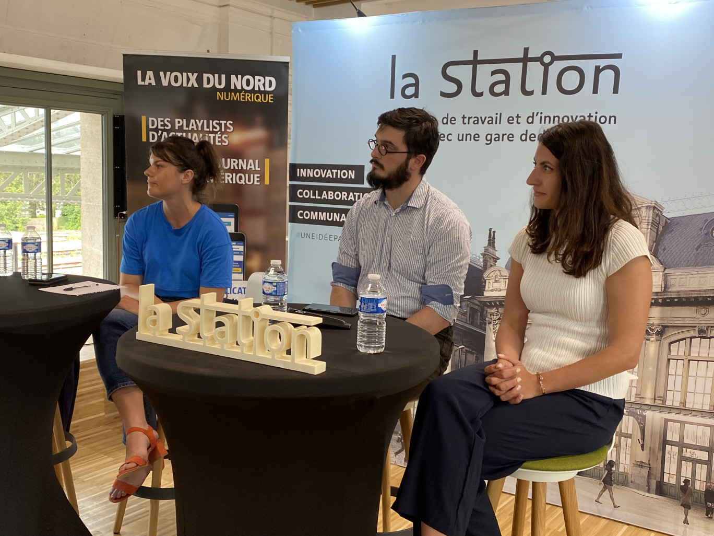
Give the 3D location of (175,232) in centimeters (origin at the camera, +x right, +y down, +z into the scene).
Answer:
(-76, -15, 254)

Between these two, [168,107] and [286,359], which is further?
[168,107]

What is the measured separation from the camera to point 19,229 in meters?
4.34

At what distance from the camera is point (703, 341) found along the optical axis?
2.52 meters

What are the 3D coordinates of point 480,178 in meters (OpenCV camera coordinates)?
(0.59, -0.42, 2.89)

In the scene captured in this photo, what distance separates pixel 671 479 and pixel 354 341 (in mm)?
1902

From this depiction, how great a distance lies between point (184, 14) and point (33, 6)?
46.9 inches

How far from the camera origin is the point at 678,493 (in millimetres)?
2617

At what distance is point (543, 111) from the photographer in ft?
8.94

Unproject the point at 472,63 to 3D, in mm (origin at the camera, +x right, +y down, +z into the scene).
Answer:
(540, -956, 2857)

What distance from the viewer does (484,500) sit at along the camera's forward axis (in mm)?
1579

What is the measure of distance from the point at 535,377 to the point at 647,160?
1410 mm

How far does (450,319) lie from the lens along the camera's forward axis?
7.41 ft

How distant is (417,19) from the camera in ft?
9.66

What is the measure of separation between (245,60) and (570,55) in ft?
5.83

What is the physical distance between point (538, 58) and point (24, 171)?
352 centimetres

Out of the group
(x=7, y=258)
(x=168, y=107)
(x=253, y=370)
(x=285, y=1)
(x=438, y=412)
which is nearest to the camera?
(x=253, y=370)

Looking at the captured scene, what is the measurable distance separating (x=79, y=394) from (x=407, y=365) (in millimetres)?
2753

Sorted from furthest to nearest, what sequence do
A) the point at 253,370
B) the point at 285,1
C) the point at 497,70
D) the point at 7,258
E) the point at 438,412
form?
the point at 285,1 > the point at 497,70 > the point at 7,258 > the point at 438,412 > the point at 253,370

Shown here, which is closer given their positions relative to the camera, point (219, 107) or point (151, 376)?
point (151, 376)

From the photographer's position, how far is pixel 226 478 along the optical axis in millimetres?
1355

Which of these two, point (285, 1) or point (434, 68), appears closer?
point (434, 68)

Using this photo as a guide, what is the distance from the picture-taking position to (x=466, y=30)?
2.85m
